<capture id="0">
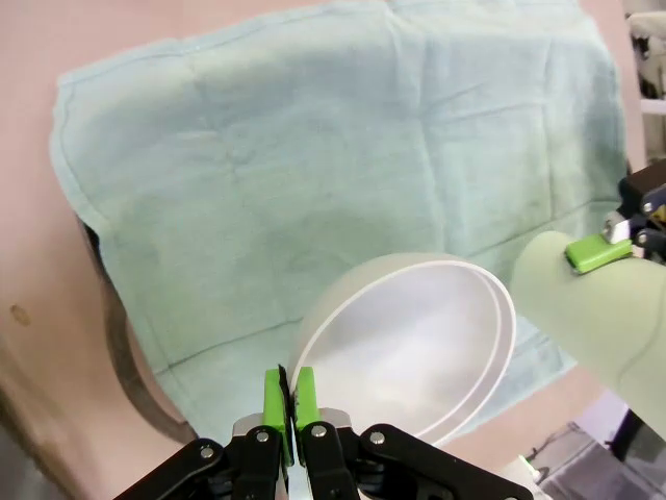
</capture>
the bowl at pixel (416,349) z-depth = 17.8 cm
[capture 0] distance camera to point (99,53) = 16.0 cm
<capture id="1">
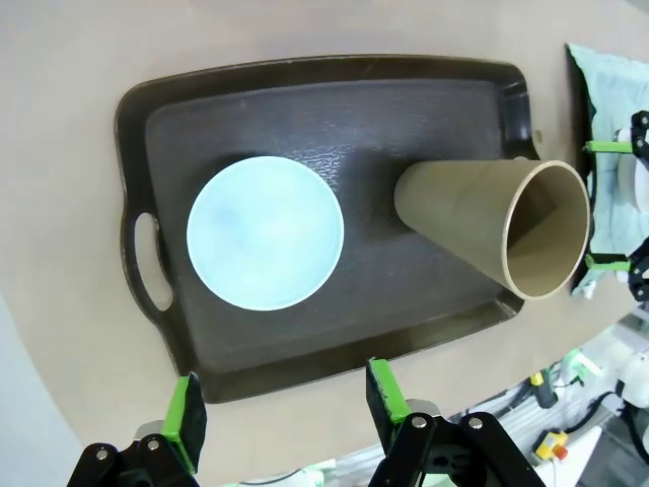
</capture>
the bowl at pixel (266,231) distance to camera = 26.9 cm
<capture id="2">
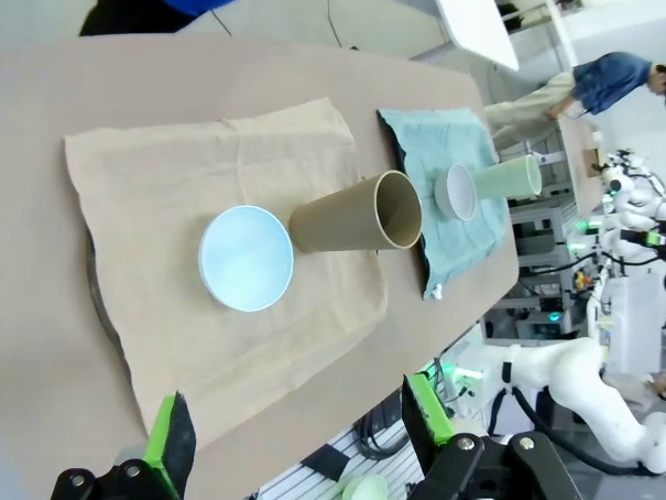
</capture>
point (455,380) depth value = 101.0 cm
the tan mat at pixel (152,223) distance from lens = 40.2 cm
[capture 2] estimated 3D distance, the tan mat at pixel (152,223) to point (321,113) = 32.1 cm
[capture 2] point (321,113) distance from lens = 59.7 cm
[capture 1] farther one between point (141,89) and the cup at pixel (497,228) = point (141,89)
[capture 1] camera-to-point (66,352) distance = 30.1 cm
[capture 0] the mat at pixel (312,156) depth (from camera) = 20.1 cm
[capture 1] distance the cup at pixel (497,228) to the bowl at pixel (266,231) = 16.0 cm
